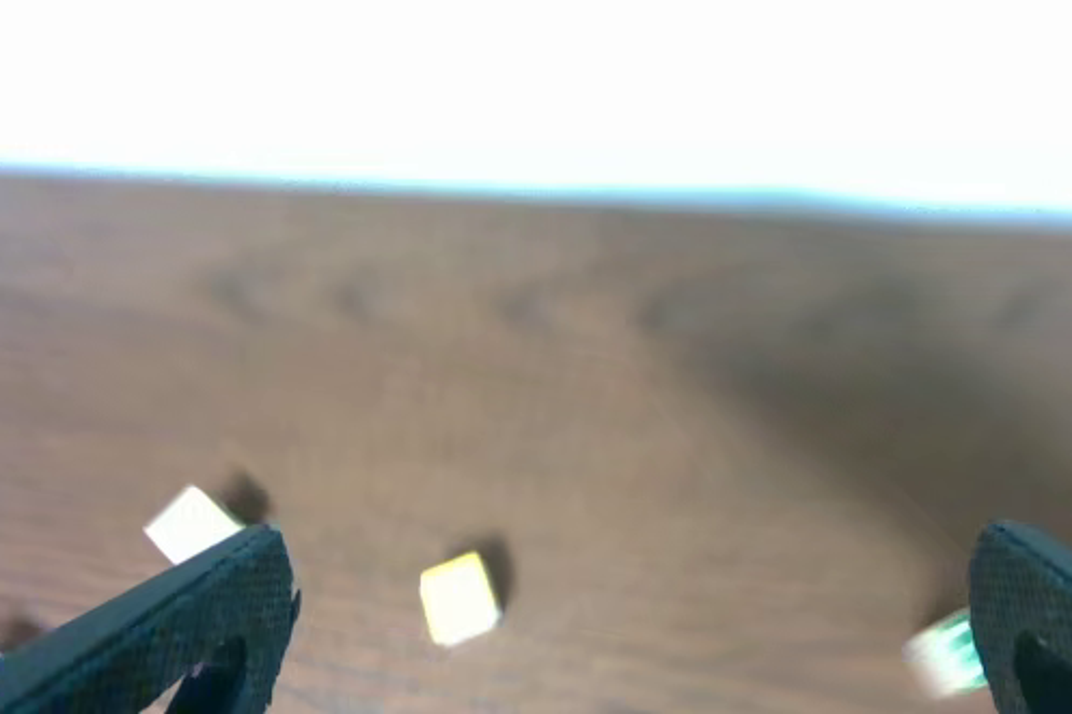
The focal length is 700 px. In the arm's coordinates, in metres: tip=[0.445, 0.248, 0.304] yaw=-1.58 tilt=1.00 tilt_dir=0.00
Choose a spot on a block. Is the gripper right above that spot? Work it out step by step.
Block: at (460, 605)
Spot straight below the gripper: below the picture
Offset right in the picture ~ -0.084 m
Offset up in the picture ~ 0.048 m
Picture right, in the arm's axes = (cos(yaw), sin(yaw)) = (cos(-1.58), sin(-1.58)) = (-0.009, -1.000)
Picture up, in the arm's axes = (-sin(yaw), cos(yaw)) = (1.000, -0.009)
Move = offset right * picture right + offset up * picture up = -0.084 * (-0.009, -1.000) + 0.048 * (1.000, -0.009) = (0.049, 0.084) m
New position = tip + move = (0.445, 0.248) + (0.049, 0.084) = (0.494, 0.332) m
Distance to move = sqrt(0.049**2 + 0.084**2) = 0.097 m
Lined up (within 0.02 m)? 0.097 >= 0.02, so no
